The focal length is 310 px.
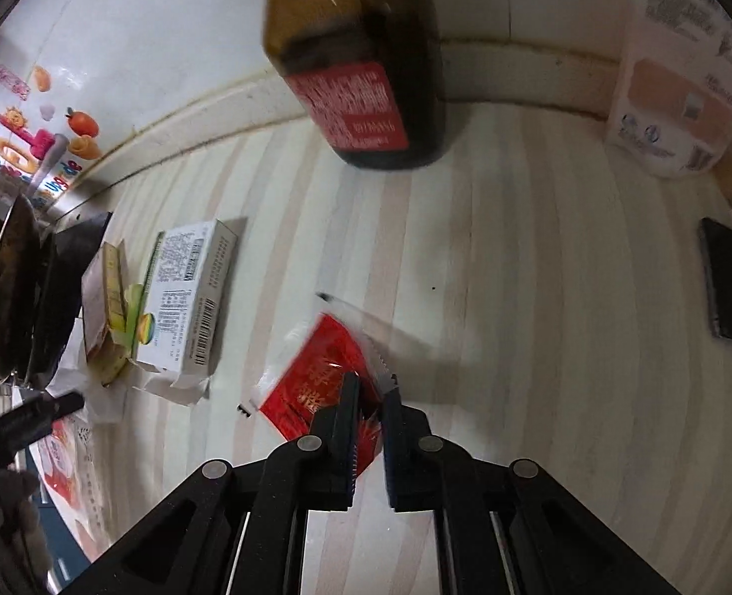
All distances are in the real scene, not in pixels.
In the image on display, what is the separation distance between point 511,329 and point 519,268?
0.112ft

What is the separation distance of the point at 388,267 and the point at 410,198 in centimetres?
4.7

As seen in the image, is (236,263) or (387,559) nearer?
(387,559)

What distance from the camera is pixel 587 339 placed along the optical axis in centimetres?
13.2

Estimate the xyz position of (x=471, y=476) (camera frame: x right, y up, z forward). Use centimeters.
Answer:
(2.3, -3.9, 5.8)

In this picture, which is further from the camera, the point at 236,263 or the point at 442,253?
the point at 236,263

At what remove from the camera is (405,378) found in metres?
0.16

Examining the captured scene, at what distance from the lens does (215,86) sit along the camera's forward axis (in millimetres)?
206

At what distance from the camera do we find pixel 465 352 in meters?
0.15

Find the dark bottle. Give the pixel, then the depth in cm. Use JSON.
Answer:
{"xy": [366, 65], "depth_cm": 11.4}

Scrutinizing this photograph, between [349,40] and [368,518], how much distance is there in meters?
0.23

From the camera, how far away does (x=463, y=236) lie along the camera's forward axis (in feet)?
0.56

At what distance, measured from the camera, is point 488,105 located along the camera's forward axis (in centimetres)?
18.7

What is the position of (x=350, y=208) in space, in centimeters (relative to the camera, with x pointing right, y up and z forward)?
(-1.0, 5.7, 19.5)

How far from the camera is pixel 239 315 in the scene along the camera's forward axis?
0.636ft

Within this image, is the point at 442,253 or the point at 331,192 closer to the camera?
the point at 442,253

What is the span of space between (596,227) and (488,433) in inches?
5.20

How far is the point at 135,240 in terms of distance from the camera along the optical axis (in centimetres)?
26.1
